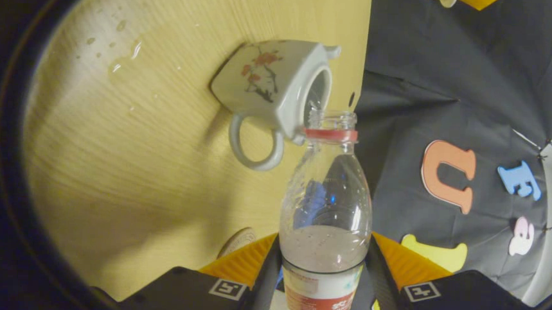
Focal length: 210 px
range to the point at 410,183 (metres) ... 0.63
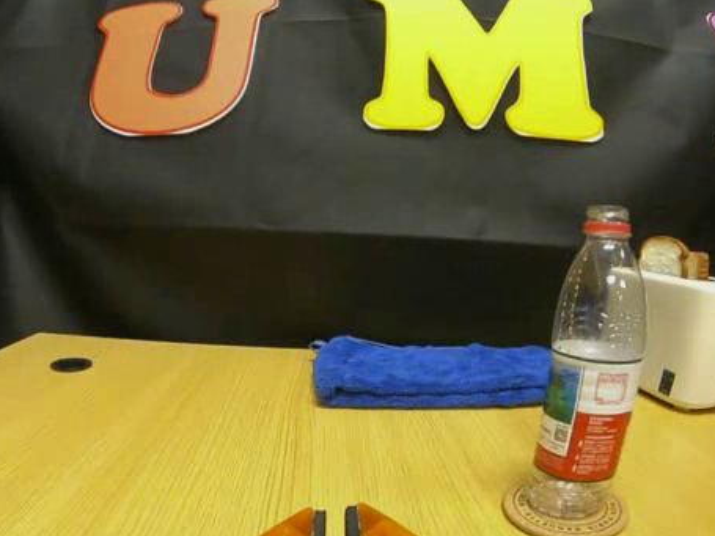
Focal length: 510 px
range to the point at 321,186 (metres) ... 0.66
